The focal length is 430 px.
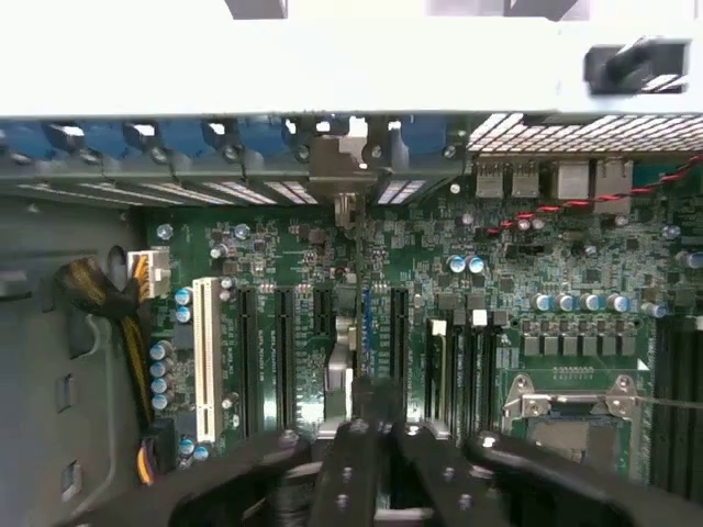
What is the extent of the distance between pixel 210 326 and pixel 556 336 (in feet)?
0.60

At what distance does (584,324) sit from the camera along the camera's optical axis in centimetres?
23.1

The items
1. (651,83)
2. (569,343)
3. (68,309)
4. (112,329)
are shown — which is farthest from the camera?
(569,343)

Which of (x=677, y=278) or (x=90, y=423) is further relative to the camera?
(x=677, y=278)

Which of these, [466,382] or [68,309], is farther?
[466,382]

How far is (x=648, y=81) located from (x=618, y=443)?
0.22 meters

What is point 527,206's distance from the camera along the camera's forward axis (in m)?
0.22

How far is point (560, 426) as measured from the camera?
23.3 cm

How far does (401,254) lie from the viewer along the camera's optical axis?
0.23 m

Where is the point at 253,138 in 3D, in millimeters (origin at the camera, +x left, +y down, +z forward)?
(25, -33, 109)

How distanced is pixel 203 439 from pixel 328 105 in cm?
20.0

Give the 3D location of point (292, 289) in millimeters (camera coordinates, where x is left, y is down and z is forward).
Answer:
(31, 11, 231)

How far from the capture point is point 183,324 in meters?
0.23

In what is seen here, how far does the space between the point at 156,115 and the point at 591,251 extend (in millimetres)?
210

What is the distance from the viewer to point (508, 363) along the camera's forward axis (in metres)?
0.23

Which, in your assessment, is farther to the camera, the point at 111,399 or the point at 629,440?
the point at 629,440

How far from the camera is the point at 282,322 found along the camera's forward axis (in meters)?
0.23

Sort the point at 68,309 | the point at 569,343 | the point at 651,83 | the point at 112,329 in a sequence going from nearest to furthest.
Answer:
the point at 651,83 < the point at 68,309 < the point at 112,329 < the point at 569,343

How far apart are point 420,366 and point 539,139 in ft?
0.43

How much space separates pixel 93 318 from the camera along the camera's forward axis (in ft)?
0.62

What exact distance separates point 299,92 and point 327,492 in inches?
2.89

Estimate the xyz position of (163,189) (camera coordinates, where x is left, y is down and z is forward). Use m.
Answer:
(0.067, -0.029, 0.155)

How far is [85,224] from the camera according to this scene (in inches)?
7.47
